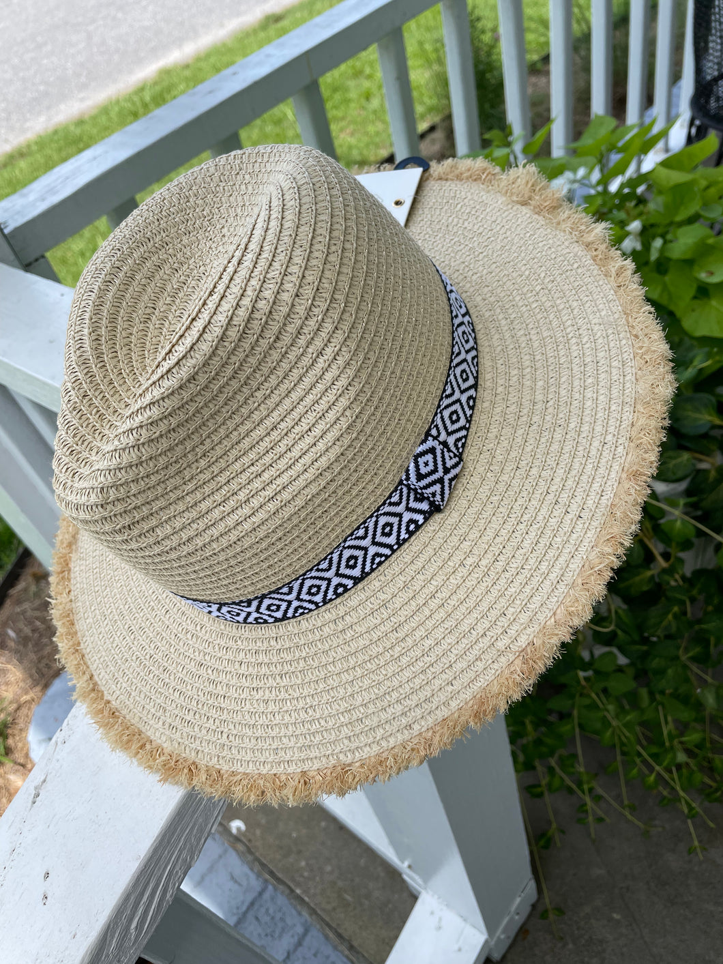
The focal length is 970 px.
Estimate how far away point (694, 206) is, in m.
0.693
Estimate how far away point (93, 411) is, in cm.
43.9
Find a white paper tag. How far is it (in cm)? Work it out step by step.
Pixel: (393, 189)
Edges: (357, 174), (414, 198)
Size in pixels = √((414 − 357)² + (198 − 174)²) = 62 px
Physical size ≈ 4.0 cm
Depth = focal length × physical size ÷ size in pixels = 970 × 4.0 ÷ 62 = 62.6 cm
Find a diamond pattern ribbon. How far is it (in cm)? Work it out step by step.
Pixel: (394, 508)
Edges: (282, 621), (475, 340)
Size in pixels = √((475 − 282)² + (621 − 340)²) = 341 px
Physical size ≈ 17.1 cm
Depth = focal length × physical size ÷ size in pixels = 970 × 17.1 ÷ 341 = 48.6 cm
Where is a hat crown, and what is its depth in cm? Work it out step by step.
Pixel: (247, 373)
Edges: (154, 578), (343, 168)
Size in pixels = √((343 − 154)² + (578 − 168)²) = 451 px
Physical size ≈ 20.6 cm
Depth = focal length × physical size ÷ size in pixels = 970 × 20.6 ÷ 451 = 44.3 cm
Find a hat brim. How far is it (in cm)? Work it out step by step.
Pixel: (447, 570)
Edges: (182, 782), (640, 290)
Size in pixels = √((640 − 182)² + (782 − 290)²) = 672 px
Physical size ≈ 34.3 cm
Depth = focal length × physical size ÷ size in pixels = 970 × 34.3 ÷ 672 = 49.5 cm
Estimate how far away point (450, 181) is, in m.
0.630
